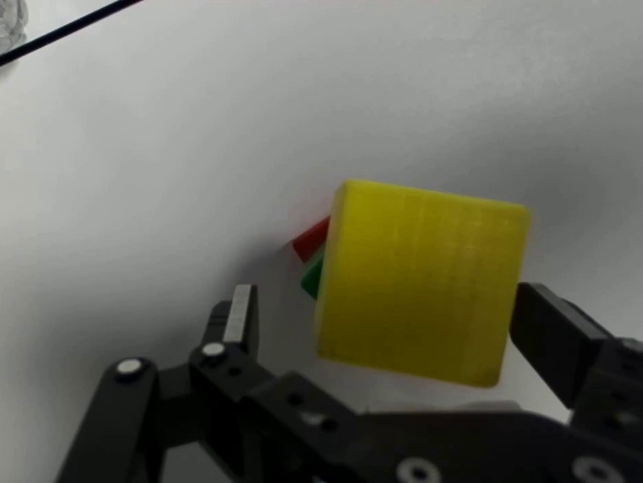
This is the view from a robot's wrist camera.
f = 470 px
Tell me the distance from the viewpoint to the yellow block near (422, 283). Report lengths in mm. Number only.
141
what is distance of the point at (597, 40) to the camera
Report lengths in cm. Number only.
26.9
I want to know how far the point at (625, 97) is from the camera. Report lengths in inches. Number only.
10.7
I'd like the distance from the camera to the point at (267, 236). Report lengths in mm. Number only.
274
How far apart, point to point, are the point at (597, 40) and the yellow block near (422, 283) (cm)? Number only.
21.5
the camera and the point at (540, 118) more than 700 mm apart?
No
